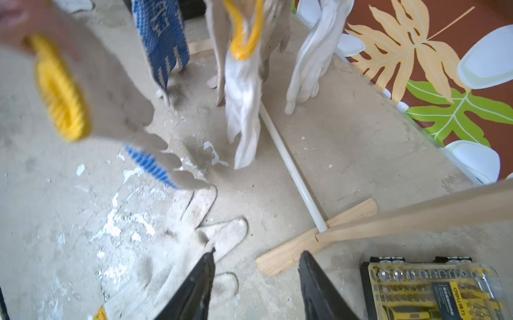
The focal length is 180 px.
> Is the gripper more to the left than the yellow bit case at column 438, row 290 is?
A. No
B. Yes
B
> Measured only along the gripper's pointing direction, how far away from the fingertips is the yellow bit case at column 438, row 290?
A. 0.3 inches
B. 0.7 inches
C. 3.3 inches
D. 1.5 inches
C
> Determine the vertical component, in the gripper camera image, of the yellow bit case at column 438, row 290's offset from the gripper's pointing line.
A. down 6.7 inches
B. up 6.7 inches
A
